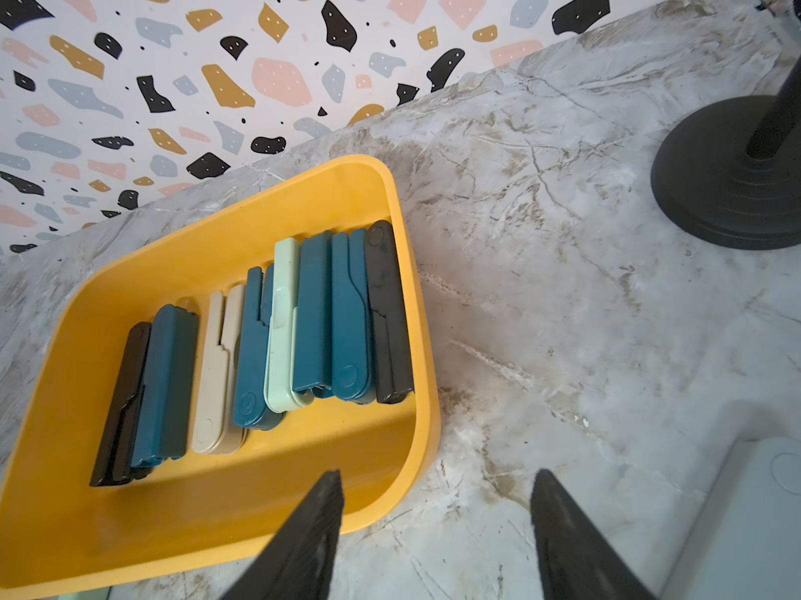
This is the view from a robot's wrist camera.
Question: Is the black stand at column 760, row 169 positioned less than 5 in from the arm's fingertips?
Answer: no

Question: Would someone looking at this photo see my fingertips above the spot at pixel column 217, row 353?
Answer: no

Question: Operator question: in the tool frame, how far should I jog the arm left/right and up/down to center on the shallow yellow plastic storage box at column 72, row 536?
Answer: 302 mm left, 199 mm down

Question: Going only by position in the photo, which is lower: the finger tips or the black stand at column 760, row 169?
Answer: the finger tips

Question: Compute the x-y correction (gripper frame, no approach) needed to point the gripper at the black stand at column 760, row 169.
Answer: 209 mm right, 60 mm up

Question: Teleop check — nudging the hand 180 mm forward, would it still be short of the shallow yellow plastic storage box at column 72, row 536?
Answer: no

